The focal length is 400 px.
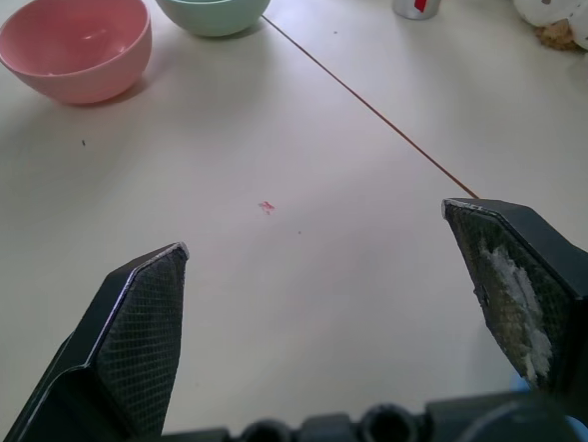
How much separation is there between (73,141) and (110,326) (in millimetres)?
304

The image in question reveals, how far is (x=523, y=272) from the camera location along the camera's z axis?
69mm

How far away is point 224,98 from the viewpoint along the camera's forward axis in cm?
35.7

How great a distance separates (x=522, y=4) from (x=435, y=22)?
0.277 feet

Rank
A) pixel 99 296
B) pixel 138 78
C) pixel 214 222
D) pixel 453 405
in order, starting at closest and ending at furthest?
pixel 453 405, pixel 99 296, pixel 214 222, pixel 138 78

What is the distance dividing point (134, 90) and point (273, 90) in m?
0.126

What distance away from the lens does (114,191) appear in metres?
0.292

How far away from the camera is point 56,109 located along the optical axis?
1.084 feet

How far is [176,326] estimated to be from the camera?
89 millimetres

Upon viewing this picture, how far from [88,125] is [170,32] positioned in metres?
0.143

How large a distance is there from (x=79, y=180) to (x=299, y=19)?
0.288 metres

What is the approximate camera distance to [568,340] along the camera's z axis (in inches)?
2.44

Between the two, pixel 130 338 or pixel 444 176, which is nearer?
pixel 130 338

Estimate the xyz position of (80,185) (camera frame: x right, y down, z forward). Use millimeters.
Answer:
(-163, -27, 294)

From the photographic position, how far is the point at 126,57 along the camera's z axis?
12.56 inches

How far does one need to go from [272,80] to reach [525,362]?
13.68 inches

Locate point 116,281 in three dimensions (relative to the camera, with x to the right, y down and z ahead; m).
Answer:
(-0.034, 0.012, 0.074)

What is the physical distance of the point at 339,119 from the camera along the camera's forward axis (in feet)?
1.163

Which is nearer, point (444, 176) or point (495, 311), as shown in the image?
point (495, 311)

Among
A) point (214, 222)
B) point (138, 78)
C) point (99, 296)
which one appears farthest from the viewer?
point (138, 78)

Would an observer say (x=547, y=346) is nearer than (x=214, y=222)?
Yes

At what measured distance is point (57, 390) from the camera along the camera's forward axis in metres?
0.056

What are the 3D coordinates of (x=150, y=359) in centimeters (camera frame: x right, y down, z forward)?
(-2.7, 2.6, 7.4)
